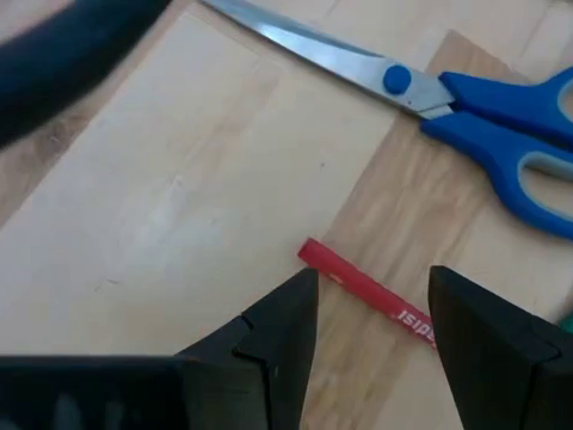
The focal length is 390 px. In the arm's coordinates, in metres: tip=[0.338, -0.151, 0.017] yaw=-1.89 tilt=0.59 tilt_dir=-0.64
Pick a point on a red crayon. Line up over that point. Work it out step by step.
Red crayon: pixel (368, 294)
Where the gripper would land: (359, 288)
Error right in the image ≈ 0.003 m
Error up in the image ≈ -0.002 m
Image right, in the arm's axes = (cos(yaw), sin(yaw)) = (cos(-1.89), sin(-1.89)) = (-0.314, -0.949)
Image up, in the arm's axes = (-sin(yaw), cos(yaw)) = (0.949, -0.314)
Move = error right × image right + error up × image up = 0.003 × (-0.314, -0.949) + (-0.002) × (0.949, -0.314) = (-0.003, -0.002) m
New position = tip + move = (0.338, -0.151) + (-0.003, -0.002) = (0.335, -0.153) m
Length of the move = √((-0.003)² + (-0.002)²) = 0.004 m
Already lined up (within 0.02 m)? 0.004 < 0.02, so yes
